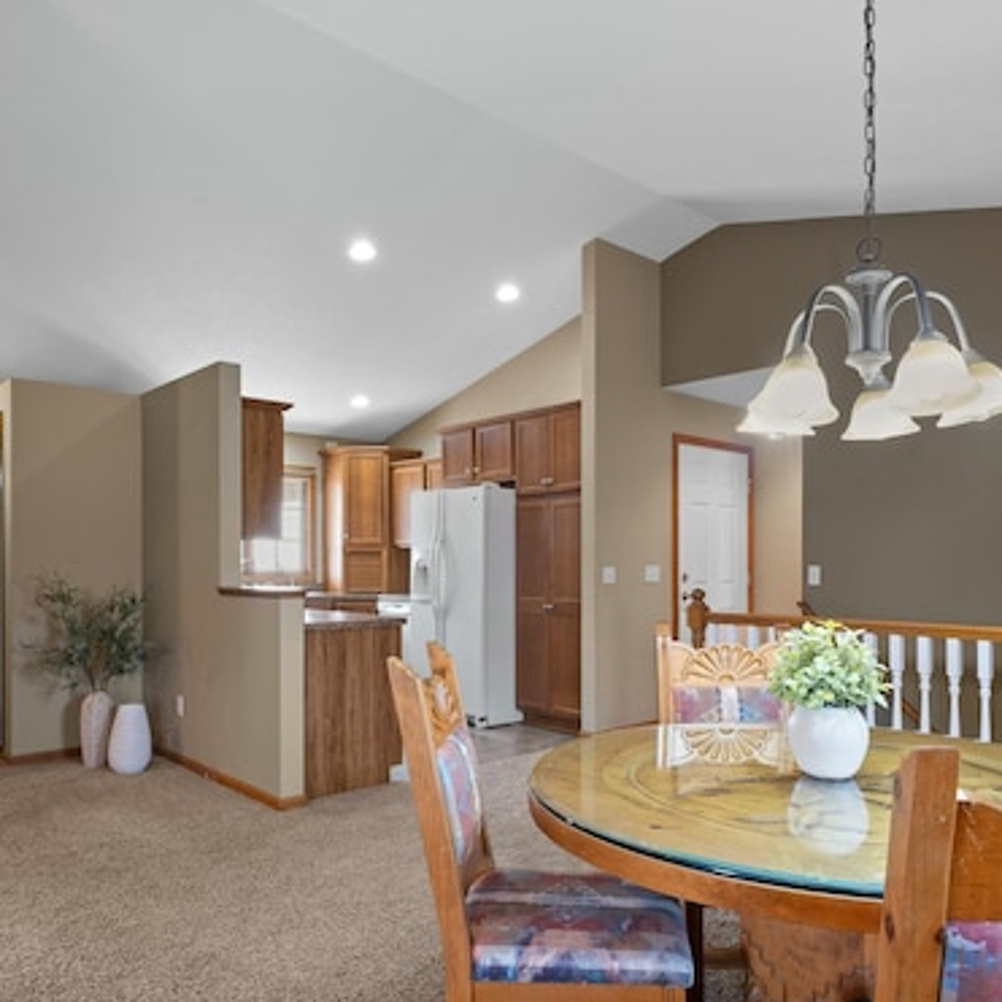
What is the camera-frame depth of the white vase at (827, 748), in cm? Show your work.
Edges: (787, 742), (869, 742)
True size across the line of sight ≈ 16.7 cm
Apparent size = 869 - 787 = 82 px
Focal length ≈ 850 px
Depth = focal length * true size / apparent size = 850 * 16.7 / 82 = 173.1 cm
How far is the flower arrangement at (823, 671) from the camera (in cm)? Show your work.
Edges: (769, 673), (889, 673)
True size across the line of sight ≈ 24.7 cm
Apparent size = 889 - 769 = 120 px
Depth = focal length * true size / apparent size = 850 * 24.7 / 120 = 175.0 cm
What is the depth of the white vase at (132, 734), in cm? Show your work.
Edges: (129, 702), (129, 775)
True size across the line of sight ≈ 39.6 cm
Apparent size = 775 - 702 = 73 px
Depth = focal length * true size / apparent size = 850 * 39.6 / 73 = 461.1 cm
